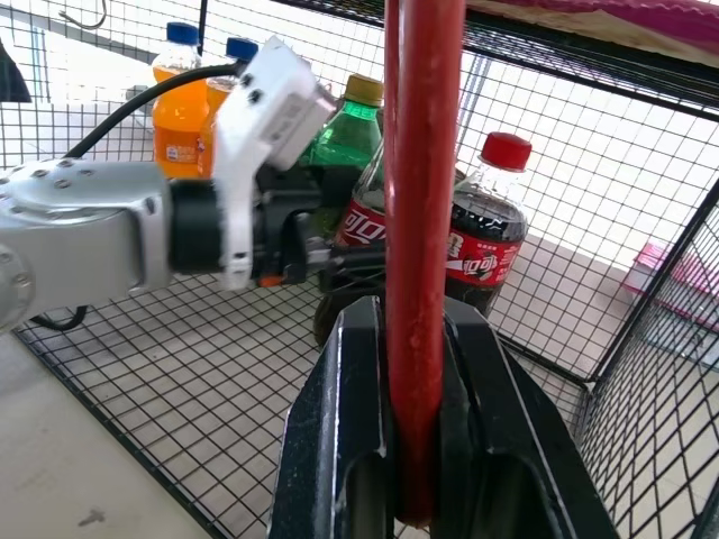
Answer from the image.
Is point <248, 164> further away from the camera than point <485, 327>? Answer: Yes
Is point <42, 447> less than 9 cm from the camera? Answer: No
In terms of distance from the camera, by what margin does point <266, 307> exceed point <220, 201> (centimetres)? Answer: Approx. 13.0 cm
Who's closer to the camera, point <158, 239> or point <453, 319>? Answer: Point <453, 319>
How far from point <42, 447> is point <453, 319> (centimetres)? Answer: Approx. 21.7 cm
